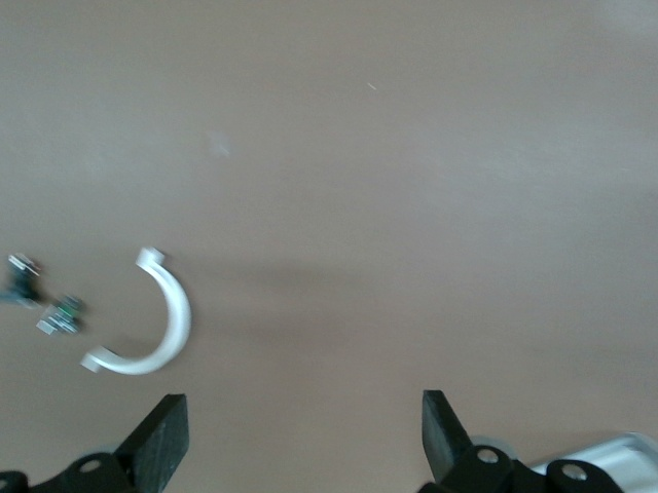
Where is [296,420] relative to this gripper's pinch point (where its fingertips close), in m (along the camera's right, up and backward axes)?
(-0.039, -0.174, -0.388)

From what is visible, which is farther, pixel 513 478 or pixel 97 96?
pixel 97 96

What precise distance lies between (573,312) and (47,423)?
2.499 feet

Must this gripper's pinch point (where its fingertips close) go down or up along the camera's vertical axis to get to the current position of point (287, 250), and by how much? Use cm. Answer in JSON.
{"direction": "up", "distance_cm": 6.4}

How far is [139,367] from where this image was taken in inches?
21.99

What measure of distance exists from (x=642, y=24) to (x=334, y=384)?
1.888ft

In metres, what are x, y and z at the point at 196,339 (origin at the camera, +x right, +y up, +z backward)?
(-0.190, -0.124, -0.558)

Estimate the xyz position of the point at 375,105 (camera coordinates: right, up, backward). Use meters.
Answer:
(0.055, 0.184, -0.501)

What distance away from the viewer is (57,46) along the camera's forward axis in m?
0.539

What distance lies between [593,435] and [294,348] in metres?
0.403

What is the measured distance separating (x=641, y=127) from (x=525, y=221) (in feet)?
0.554

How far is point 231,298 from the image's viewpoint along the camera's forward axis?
546 mm

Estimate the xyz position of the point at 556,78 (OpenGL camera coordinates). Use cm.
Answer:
(27.0, 20.8, -47.5)

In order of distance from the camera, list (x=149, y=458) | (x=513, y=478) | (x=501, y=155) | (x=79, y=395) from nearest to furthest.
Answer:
1. (x=513, y=478)
2. (x=149, y=458)
3. (x=501, y=155)
4. (x=79, y=395)

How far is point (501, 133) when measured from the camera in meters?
0.488

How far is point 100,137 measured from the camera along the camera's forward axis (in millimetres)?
545

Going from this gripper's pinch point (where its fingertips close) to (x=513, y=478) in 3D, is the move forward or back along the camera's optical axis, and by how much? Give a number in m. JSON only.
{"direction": "back", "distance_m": 0.066}

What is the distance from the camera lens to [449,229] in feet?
1.658

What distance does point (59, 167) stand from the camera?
1.823 ft

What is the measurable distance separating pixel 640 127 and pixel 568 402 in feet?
1.145

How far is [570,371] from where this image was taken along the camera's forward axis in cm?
50.4

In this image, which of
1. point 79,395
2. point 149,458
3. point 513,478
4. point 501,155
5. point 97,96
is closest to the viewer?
point 513,478

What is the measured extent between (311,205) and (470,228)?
0.674 ft

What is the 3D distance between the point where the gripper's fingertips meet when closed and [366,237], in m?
0.367

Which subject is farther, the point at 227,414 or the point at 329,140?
the point at 227,414

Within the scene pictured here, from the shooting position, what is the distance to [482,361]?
0.516 meters
